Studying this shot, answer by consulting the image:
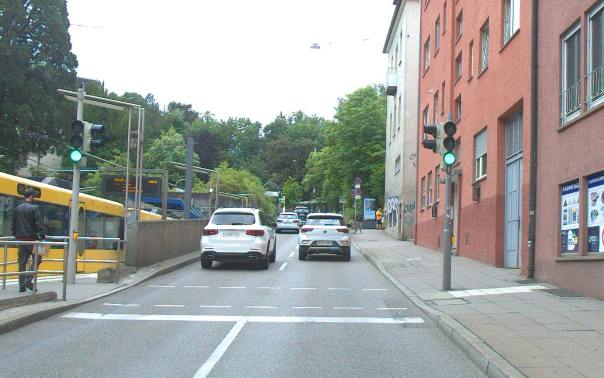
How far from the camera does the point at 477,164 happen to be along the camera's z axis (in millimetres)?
20624

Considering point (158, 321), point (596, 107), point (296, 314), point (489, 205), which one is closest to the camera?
point (158, 321)

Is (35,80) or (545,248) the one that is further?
(35,80)

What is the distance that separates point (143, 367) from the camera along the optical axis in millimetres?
7009

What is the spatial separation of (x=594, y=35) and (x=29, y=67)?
50.9 metres

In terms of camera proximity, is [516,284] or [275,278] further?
[275,278]

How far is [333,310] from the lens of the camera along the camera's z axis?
36.5 ft

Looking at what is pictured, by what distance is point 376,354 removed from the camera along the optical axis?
761 cm

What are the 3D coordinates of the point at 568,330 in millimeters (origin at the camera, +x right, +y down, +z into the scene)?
(3174, 1607, 8156)

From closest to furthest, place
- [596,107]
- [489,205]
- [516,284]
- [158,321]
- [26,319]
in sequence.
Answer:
[26,319] → [158,321] → [596,107] → [516,284] → [489,205]

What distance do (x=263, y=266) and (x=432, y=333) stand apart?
34.0ft

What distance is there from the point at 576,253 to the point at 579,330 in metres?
4.48

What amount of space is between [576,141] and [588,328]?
194 inches

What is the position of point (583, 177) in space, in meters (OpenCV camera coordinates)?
(4.88, -0.20, 11.90)

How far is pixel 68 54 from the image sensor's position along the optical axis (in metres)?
55.4

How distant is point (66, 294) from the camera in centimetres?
1258

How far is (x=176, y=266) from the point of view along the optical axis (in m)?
18.6

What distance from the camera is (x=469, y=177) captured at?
21.2 m

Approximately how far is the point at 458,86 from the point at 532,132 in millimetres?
9486

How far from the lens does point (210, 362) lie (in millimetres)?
7232

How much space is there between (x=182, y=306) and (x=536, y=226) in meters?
7.44

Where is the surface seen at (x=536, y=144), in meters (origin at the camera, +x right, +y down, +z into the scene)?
(4.90, -0.89, 14.42)

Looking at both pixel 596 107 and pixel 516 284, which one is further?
pixel 516 284
